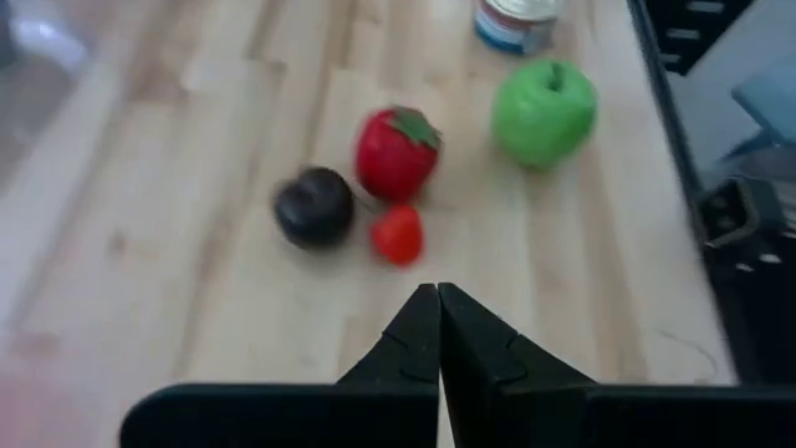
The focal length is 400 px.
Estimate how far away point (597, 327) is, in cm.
28.8
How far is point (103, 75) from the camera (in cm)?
36.0
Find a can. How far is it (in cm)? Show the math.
Pixel: (515, 23)
Edge pixels: (475, 27), (551, 27)
Span in the image = 551 - 475 = 76 px
Real span ≈ 7.3 cm
Distance = focal length × real span / span in the image = 400 × 7.3 / 76 = 38.4 cm
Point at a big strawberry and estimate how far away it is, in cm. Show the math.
Pixel: (399, 144)
Edge pixels: (382, 199), (412, 108)
Span in the image = √((412 - 382)² + (199 - 108)²) = 96 px
Real span ≈ 7.0 cm
Distance = focal length × real span / span in the image = 400 × 7.0 / 96 = 29.2 cm
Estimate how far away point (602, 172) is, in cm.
35.1
